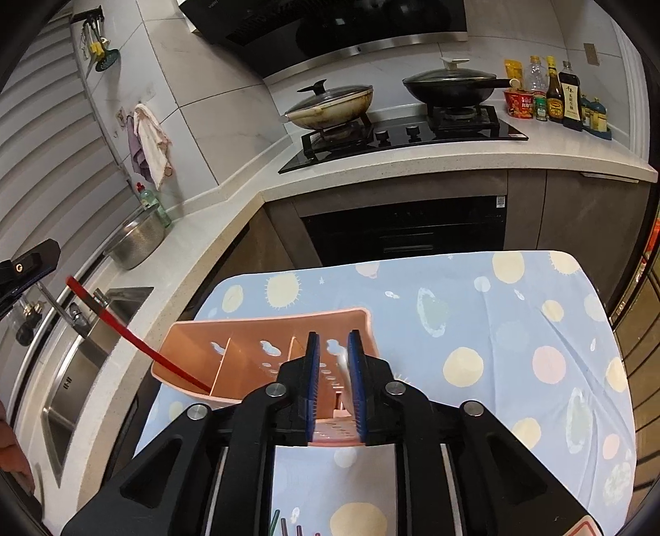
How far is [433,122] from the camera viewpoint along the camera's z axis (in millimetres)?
676

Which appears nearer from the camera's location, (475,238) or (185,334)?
(185,334)

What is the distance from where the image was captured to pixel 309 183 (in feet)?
2.092

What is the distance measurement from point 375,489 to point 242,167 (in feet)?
3.073

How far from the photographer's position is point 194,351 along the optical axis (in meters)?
0.217

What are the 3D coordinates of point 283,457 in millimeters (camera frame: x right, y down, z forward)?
(-52, 194, 223)

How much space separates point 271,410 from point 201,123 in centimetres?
85.8

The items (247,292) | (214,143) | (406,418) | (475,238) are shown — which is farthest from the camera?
(214,143)

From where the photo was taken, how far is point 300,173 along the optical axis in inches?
26.84

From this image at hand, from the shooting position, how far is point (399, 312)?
31.6 centimetres

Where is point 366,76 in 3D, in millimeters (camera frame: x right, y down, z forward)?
(147, -842, 820)

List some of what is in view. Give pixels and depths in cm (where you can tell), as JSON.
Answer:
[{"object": "pink slotted utensil holder", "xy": [264, 355], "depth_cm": 21.5}, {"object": "blue dotted tablecloth", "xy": [474, 313], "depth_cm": 27.5}, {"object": "white spoon", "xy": [345, 371]}]

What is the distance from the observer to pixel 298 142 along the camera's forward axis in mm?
1065

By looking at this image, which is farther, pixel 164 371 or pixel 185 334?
pixel 185 334

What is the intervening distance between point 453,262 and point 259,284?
311 mm

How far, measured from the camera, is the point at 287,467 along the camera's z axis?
21.3cm

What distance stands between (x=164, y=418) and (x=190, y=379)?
20.1 cm

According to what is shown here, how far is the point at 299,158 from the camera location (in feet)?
2.553
